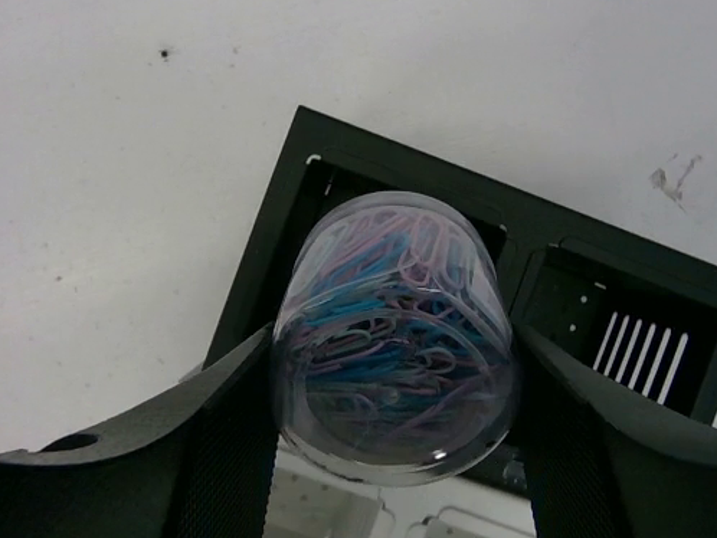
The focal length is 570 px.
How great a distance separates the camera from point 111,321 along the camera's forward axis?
1.102 ft

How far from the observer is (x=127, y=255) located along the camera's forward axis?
13.14 inches

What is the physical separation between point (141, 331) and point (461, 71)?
0.240 metres

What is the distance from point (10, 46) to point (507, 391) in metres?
0.343

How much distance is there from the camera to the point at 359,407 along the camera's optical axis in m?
0.119

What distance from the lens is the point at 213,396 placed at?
9.5cm

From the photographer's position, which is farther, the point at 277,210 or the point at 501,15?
the point at 501,15

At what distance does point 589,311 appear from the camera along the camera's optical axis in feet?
1.024

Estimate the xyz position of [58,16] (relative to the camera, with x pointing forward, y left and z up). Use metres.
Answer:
(0.326, 0.169, 0.143)

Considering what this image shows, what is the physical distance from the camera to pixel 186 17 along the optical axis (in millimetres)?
326

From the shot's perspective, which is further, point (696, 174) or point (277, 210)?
point (696, 174)

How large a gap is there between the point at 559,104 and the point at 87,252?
0.289 m

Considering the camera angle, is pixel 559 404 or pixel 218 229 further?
pixel 218 229

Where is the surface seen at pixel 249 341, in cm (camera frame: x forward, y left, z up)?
(12.8, 2.4, -1.6)

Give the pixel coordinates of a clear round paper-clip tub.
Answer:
(395, 322)

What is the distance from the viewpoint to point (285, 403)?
123mm

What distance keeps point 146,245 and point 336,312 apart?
0.245 m

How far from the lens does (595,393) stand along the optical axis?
0.294 ft
